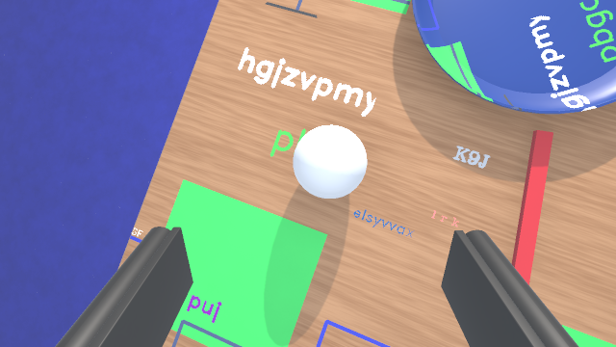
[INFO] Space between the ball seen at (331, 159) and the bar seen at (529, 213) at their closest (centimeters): 9.5
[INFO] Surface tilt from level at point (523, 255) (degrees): 0
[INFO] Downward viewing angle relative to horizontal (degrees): 81
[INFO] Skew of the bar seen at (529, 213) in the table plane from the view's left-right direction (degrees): 78
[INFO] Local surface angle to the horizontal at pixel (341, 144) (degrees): 29
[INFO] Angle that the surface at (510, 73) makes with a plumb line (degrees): 90
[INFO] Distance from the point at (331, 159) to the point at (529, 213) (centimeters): 12.3
